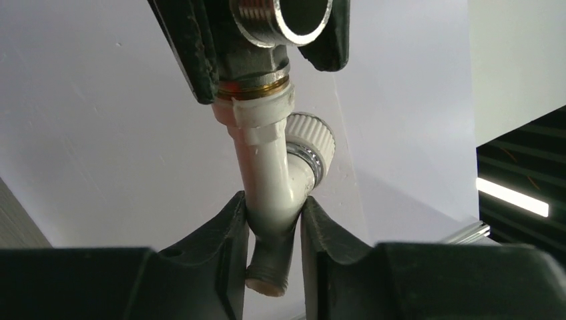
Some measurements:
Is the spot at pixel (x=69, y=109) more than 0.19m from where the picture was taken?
Yes.
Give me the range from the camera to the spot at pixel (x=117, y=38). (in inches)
17.8in.
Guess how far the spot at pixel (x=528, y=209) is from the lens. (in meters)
1.723m.
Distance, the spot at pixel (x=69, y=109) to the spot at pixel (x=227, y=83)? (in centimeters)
50.3cm.
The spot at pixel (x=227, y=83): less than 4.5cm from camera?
No.
